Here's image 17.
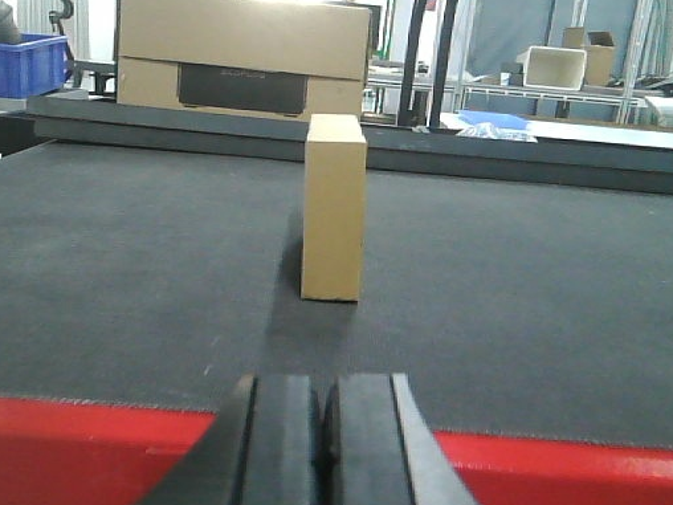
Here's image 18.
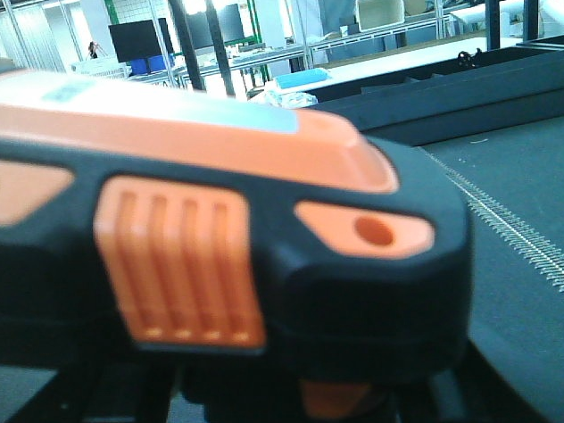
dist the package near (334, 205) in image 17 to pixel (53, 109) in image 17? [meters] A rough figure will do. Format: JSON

{"answer_m": 0.86}

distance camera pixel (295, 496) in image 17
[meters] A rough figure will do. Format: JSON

{"answer_m": 0.08}

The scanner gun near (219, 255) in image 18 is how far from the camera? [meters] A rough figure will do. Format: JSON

{"answer_m": 0.06}

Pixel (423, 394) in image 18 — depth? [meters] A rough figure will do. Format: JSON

{"answer_m": 0.07}

